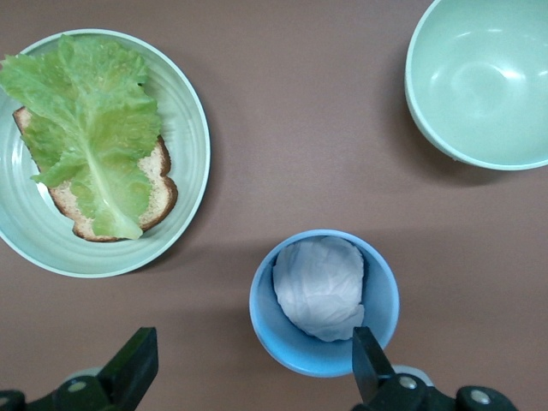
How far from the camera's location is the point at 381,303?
19.6 cm

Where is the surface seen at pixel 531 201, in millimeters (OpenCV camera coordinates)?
(205, -6, 265)

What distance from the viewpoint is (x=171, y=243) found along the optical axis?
0.258 m

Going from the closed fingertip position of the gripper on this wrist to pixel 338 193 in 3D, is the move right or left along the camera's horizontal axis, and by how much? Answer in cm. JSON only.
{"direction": "right", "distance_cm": 6.2}

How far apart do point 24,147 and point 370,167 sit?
0.293 meters

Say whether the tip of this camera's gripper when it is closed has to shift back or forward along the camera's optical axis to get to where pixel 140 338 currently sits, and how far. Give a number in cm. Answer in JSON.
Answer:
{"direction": "back", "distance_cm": 2.8}

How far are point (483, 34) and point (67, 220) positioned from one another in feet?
1.190

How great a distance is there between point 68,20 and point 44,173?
0.144 metres

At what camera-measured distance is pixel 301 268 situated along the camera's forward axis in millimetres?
234

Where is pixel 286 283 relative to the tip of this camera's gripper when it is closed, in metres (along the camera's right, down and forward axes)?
(0.017, -0.009, 0.071)

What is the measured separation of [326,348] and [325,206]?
0.113 m

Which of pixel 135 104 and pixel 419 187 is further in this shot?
pixel 419 187

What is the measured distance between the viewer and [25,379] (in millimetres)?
297

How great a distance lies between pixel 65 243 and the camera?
0.915 feet

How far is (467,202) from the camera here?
0.268m

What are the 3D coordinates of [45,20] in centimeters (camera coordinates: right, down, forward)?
(-20.5, -16.8, 29.3)

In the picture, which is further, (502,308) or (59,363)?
(59,363)

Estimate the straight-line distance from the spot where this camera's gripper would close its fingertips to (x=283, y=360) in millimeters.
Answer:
28

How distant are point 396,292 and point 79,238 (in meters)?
0.255

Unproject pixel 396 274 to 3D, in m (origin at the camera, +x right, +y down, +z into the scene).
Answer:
(0.099, 0.054, 0.274)

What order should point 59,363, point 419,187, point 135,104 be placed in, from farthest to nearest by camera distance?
1. point 59,363
2. point 419,187
3. point 135,104

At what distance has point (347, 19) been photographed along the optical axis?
27.4 centimetres

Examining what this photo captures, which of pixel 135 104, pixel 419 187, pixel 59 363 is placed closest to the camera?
pixel 135 104

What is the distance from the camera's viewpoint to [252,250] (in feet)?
0.923

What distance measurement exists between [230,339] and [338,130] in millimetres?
199

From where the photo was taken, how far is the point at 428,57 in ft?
0.800
